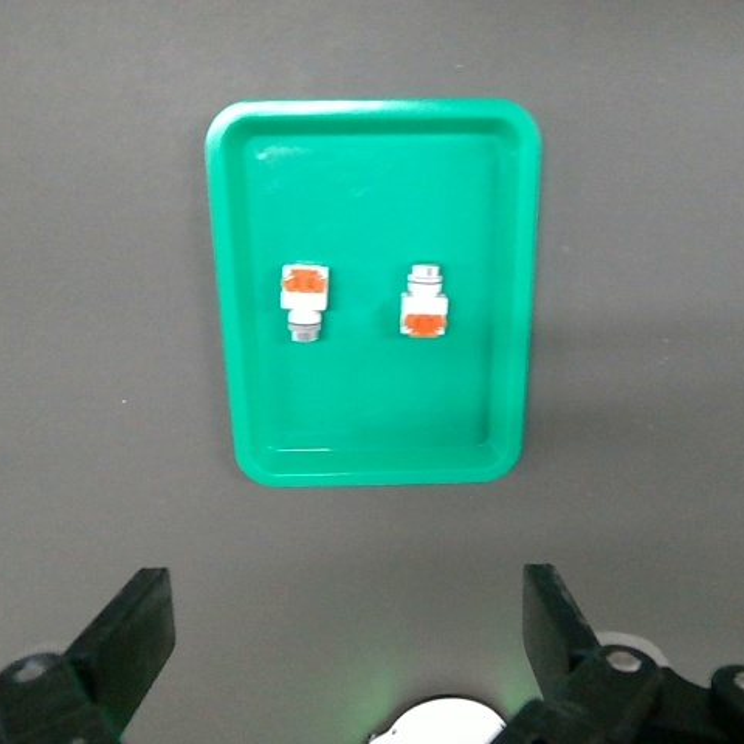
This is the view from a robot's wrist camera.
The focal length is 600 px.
gap between jaw tips and the tray at (369, 186)?
Answer:
about 41.0 cm
